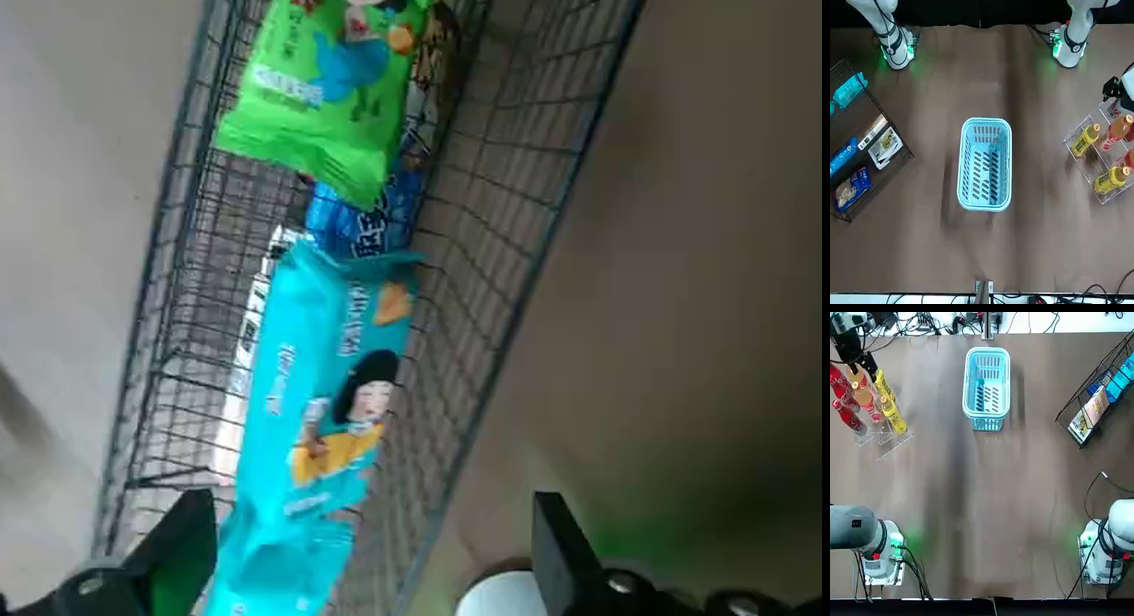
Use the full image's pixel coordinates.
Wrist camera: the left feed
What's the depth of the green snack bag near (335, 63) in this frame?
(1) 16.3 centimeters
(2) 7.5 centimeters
1
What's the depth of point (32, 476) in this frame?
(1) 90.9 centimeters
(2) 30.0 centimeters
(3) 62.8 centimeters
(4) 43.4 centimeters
3
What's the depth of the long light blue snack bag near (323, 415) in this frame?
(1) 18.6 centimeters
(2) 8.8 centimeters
1
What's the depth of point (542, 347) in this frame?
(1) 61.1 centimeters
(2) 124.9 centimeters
1
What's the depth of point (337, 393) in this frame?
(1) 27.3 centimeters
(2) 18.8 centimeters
2
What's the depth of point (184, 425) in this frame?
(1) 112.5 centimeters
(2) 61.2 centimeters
2
